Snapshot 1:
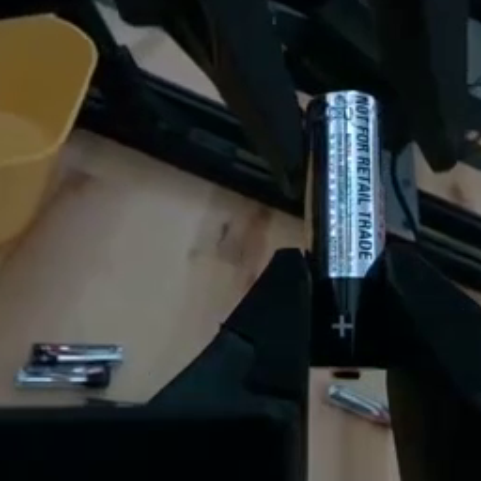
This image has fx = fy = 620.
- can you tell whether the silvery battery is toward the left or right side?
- right
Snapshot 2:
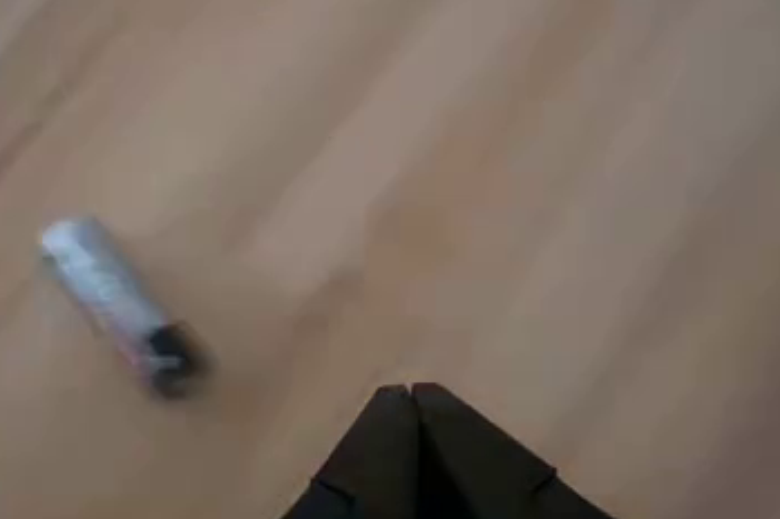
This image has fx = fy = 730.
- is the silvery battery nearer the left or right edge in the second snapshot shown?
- left
